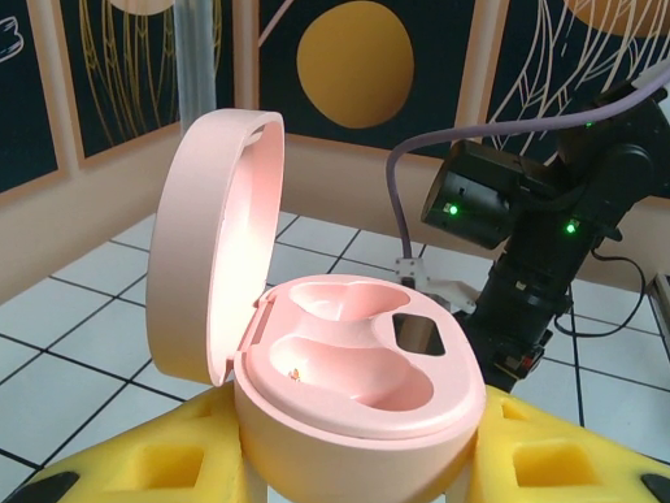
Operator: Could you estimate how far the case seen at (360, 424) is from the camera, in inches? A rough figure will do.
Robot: 3 in
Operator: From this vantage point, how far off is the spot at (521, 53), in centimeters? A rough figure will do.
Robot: 66 cm
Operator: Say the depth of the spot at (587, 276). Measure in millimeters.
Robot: 758 mm
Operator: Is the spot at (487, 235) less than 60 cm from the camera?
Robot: yes
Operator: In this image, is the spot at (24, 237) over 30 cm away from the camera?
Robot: yes
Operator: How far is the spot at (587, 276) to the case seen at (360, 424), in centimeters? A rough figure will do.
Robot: 79 cm
